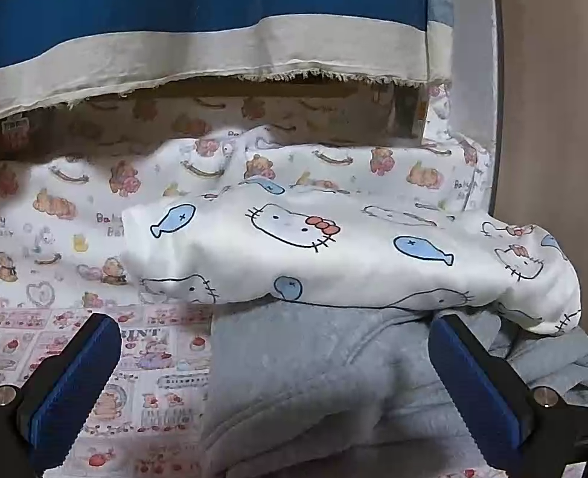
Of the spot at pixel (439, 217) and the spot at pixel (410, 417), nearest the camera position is the spot at pixel (410, 417).
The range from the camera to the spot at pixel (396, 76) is 11.5 in.
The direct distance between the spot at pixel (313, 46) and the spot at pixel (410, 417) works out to 10.7 in.
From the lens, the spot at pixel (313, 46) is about 10.6 in away.
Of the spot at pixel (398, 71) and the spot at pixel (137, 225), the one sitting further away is the spot at pixel (398, 71).
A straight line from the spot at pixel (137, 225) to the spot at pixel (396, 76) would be 9.5 in long.
